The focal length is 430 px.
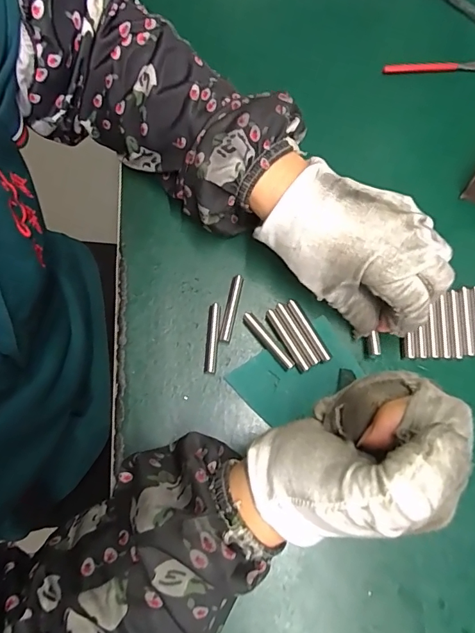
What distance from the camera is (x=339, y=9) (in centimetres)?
40.6

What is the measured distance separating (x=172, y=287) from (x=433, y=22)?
0.33 m

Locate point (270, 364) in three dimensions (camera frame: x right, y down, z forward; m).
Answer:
(0.022, 0.034, 0.290)

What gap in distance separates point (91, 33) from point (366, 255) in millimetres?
217

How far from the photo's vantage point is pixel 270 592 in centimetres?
25.0

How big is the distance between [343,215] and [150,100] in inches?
5.56

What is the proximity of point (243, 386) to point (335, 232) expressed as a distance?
11.3 centimetres

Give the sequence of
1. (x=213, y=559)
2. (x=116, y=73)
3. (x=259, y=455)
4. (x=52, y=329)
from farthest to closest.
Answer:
(x=52, y=329) > (x=116, y=73) > (x=259, y=455) > (x=213, y=559)

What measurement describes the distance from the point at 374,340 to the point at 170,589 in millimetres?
191

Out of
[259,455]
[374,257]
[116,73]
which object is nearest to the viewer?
[259,455]

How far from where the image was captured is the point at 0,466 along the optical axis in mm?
252

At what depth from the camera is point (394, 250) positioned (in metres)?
0.25

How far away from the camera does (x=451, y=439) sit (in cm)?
14.7

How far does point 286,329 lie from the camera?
0.956ft

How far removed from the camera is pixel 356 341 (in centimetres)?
29.7

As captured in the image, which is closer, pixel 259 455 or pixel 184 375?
pixel 259 455

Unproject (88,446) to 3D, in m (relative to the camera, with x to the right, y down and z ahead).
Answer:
(-0.147, 0.129, 0.410)

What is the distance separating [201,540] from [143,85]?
0.26 metres

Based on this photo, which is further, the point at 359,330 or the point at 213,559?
the point at 359,330

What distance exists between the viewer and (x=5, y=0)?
23.3cm

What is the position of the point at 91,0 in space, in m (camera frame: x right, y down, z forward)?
(-0.090, -0.192, 0.269)

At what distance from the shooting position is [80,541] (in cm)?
21.6

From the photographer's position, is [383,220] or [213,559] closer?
[213,559]
